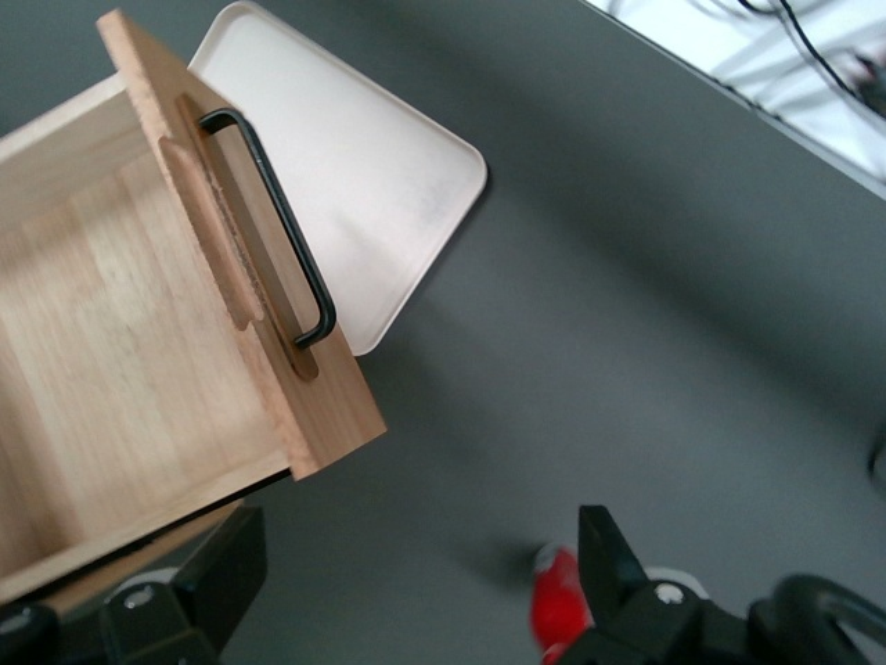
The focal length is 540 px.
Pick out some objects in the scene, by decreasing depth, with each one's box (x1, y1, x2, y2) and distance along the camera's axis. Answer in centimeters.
- white tray: [190, 1, 486, 355], 59.8 cm
- red object: [530, 546, 593, 665], 44.9 cm
- wooden drawer: [0, 12, 383, 603], 41.0 cm

